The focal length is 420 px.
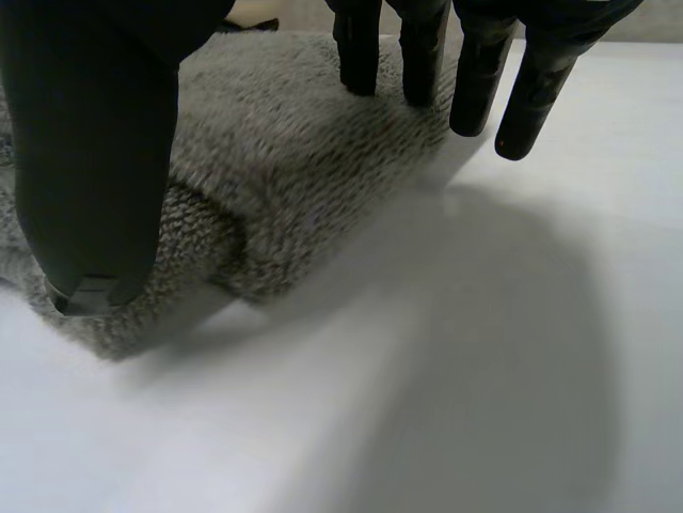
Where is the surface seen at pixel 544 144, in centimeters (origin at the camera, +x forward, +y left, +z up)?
(22.8, -11.3, 5.9)

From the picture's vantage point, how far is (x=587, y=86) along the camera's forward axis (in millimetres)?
331

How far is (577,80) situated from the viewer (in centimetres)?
34.6

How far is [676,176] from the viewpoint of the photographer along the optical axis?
7.44 inches

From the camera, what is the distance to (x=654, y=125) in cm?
24.8

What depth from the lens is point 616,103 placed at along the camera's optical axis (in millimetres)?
288

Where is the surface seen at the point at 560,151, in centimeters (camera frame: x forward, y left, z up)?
(22.0, -11.7, 5.4)

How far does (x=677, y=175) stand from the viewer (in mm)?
190

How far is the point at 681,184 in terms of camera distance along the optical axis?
7.19 inches

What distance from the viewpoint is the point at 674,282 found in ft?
0.45

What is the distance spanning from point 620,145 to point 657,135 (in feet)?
0.11

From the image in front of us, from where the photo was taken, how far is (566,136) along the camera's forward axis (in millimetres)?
238

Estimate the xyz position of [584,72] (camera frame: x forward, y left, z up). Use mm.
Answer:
(374, -221, 162)
